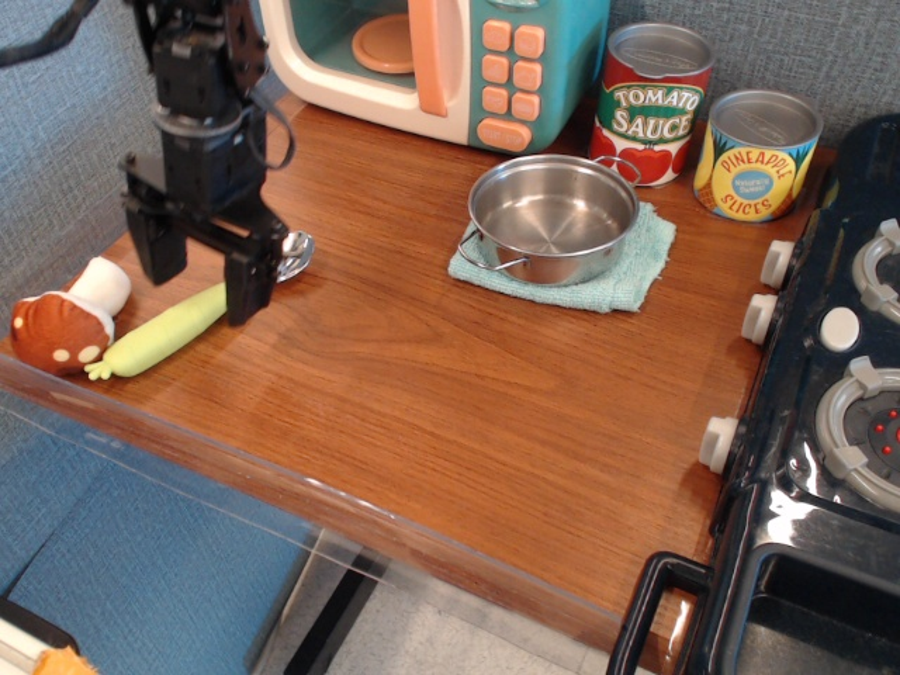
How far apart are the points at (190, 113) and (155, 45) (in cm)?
3.2
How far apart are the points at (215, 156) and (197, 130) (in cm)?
1.9
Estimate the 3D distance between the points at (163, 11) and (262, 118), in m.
0.065
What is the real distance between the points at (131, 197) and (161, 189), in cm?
2.6
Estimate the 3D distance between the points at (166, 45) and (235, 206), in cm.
8.4
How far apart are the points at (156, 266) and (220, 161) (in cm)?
8.9
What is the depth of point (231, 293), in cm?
43.9
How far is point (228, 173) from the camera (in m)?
0.419
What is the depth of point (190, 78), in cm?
37.8
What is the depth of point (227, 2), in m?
0.352
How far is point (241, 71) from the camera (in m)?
0.384
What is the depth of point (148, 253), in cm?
45.5
